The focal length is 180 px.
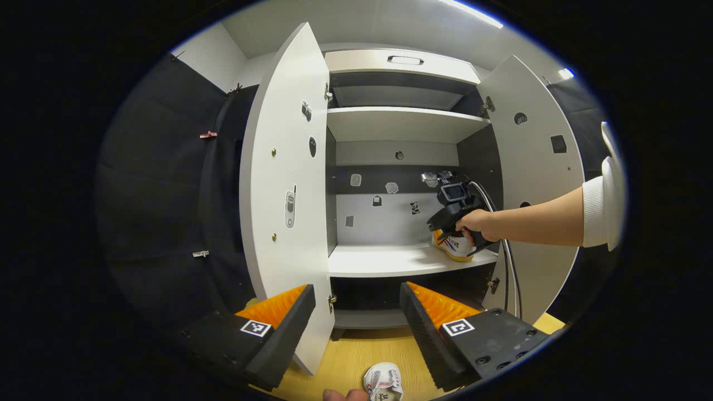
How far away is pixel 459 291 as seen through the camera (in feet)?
1.53

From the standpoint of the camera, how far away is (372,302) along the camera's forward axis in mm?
478

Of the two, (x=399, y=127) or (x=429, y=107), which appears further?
(x=429, y=107)

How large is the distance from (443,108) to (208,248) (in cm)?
144.5

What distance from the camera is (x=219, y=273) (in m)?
0.72

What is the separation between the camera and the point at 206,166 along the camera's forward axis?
0.69 m

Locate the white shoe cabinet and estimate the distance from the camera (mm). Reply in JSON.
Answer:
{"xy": [401, 125], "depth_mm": 506}

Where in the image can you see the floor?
(356, 351)

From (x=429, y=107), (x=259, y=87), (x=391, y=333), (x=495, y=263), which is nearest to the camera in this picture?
(x=259, y=87)

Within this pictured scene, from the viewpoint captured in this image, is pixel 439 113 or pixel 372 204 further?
pixel 372 204

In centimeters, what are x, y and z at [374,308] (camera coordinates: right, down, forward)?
(5.2, 36.3, 44.6)

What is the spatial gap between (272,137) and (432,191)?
0.61 meters

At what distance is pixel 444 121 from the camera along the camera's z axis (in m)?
0.44

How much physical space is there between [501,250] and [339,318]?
49.1 centimetres

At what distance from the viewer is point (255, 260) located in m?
0.13

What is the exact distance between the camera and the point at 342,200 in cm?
66.0

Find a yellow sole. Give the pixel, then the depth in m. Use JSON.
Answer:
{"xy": [458, 249], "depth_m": 0.370}

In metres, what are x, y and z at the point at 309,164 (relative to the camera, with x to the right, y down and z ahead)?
(-0.079, -0.073, 0.288)

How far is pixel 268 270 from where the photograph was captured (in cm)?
14.9

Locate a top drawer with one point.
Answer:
(403,62)

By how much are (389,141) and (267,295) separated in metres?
0.66
